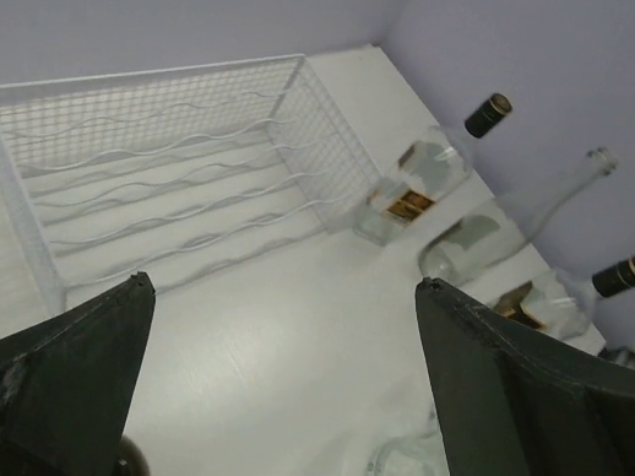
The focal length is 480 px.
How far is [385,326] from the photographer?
660 millimetres

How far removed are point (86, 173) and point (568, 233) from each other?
791 mm

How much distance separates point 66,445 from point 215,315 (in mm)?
473

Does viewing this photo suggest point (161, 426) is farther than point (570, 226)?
No

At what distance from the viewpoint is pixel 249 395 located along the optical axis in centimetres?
53.6

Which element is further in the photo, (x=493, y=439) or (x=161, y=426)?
(x=161, y=426)

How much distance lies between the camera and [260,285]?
0.605 metres

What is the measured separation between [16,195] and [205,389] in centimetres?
26.9

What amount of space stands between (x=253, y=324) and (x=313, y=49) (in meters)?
0.540

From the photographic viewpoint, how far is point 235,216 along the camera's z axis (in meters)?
0.635

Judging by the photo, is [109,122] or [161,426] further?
[109,122]

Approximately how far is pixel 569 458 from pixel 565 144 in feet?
2.840

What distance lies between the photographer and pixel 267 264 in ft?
2.049

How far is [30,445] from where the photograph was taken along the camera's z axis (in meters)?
0.083

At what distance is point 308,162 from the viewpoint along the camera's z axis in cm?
73.8

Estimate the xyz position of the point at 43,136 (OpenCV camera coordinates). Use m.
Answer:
(-0.327, -0.121, 0.559)

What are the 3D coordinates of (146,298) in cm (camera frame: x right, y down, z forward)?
(-5.2, 1.8, 14.4)

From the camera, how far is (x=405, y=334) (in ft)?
2.195

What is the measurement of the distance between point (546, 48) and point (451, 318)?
0.824m

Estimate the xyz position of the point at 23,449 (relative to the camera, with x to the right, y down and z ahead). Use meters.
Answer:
(-0.051, 0.036, 0.081)

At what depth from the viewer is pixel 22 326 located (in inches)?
18.40

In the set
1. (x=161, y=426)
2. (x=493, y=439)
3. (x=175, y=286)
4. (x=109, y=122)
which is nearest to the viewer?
(x=493, y=439)

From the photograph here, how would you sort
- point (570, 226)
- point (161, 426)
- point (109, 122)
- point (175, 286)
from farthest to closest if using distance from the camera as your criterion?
point (570, 226) → point (109, 122) → point (175, 286) → point (161, 426)
